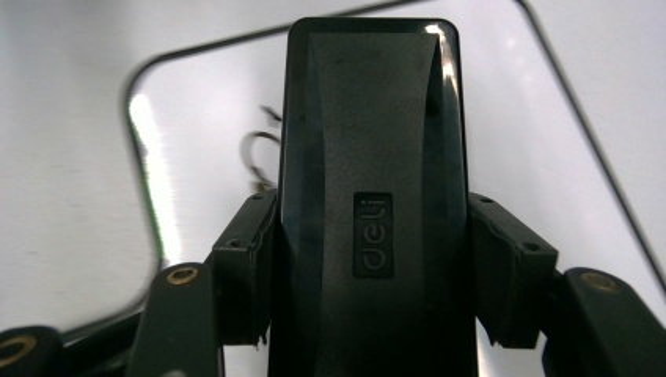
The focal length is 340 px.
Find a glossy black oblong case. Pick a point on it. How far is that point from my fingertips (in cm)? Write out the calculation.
Where the fingertips would meet: at (359, 208), depth ≈ 11.2 cm
Glossy black oblong case: at (373, 313), depth ≈ 7.2 cm
Forward = object depth - fingertip depth = 7.2 - 11.2 = -4.0 cm
Right of the fingertips ≈ 0.0 cm
Down from the fingertips ≈ 2.0 cm
Total distance = √(forward² + right² + down²) = √((-4.0)² + 0.0² + 2.0²) = 4.5 cm
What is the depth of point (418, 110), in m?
0.08
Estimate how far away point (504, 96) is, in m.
0.13
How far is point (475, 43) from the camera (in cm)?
13.6
